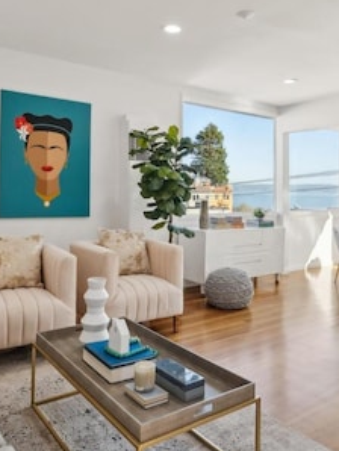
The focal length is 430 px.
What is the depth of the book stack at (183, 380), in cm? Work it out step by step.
Edges: (155, 368), (204, 395)
True span ≈ 22.6 cm
Span in the image = √((204 − 155)² + (395 − 368)²) = 56 px
Depth = focal length × true span ÷ span in the image = 430 × 22.6 ÷ 56 = 173.5 cm
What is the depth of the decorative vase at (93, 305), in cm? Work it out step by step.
Edges: (98, 276), (93, 342)
True span ≈ 34.6 cm
Span in the image = √((98 − 93)² + (342 − 276)²) = 66 px
Depth = focal length × true span ÷ span in the image = 430 × 34.6 ÷ 66 = 225.4 cm
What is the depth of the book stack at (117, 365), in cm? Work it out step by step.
Edges: (81, 353), (155, 358)
True span ≈ 32.8 cm
Span in the image = √((155 − 81)² + (358 − 353)²) = 74 px
Depth = focal length × true span ÷ span in the image = 430 × 32.8 ÷ 74 = 190.6 cm
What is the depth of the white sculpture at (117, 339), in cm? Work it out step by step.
Edges: (119, 317), (118, 355)
True span ≈ 17.0 cm
Span in the image = √((119 − 118)² + (355 − 317)²) = 38 px
Depth = focal length × true span ÷ span in the image = 430 × 17.0 ÷ 38 = 192.4 cm
